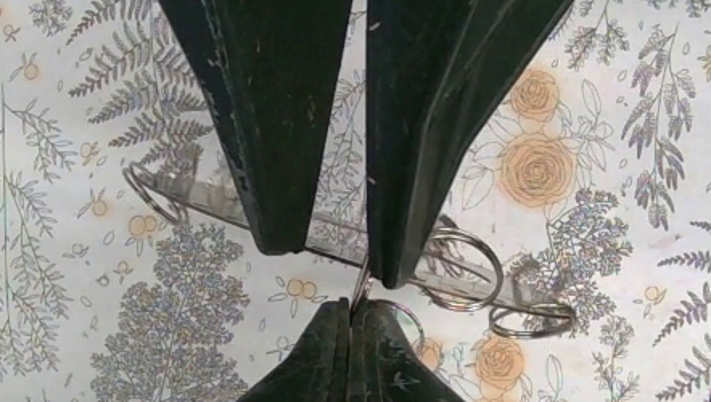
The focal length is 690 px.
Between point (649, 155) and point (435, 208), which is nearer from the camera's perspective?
point (435, 208)

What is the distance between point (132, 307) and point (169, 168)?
0.082 m

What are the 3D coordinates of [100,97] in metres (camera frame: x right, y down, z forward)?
(-0.144, -0.058, 0.397)

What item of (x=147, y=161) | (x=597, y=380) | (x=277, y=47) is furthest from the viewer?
(x=147, y=161)

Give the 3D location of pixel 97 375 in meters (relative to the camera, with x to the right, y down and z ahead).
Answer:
(-0.146, 0.099, 0.390)

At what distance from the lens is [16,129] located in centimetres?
40.0

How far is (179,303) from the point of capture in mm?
388

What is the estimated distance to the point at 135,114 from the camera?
395mm

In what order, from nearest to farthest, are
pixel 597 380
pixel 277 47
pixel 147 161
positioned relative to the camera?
pixel 277 47 → pixel 597 380 → pixel 147 161

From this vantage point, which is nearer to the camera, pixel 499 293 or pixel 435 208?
pixel 435 208

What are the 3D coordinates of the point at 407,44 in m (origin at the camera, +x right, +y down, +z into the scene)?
(0.007, -0.022, 0.096)

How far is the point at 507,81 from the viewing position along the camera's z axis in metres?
0.133

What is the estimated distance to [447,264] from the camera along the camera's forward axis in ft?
1.238

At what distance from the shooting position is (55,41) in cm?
40.1

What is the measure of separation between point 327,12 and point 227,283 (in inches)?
10.96

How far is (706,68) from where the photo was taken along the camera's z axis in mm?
371

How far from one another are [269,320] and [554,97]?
0.652 feet

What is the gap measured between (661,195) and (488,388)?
0.141 m

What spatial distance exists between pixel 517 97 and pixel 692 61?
0.315 ft

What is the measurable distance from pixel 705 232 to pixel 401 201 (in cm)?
31.0

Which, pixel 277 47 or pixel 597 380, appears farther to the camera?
pixel 597 380

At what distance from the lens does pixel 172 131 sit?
0.393 m

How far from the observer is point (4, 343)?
39.5 cm
